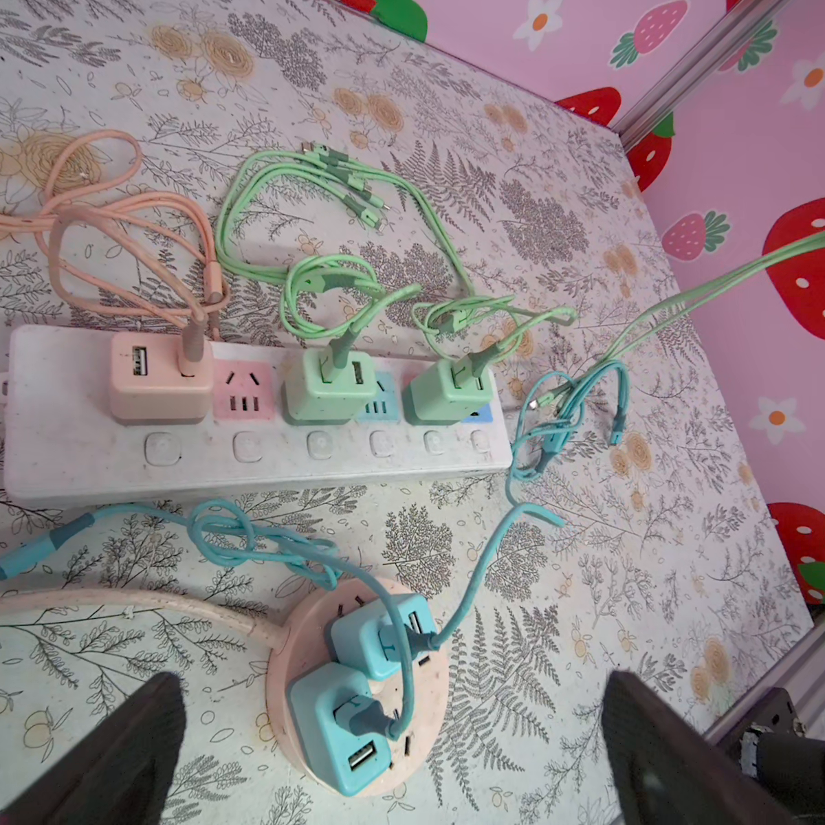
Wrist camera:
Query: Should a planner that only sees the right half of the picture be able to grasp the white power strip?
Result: no
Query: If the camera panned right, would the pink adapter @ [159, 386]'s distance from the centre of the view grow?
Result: yes
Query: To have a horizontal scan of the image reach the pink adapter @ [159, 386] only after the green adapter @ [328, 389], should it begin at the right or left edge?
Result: right
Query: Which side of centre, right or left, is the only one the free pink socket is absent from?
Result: right
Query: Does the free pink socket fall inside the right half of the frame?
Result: no
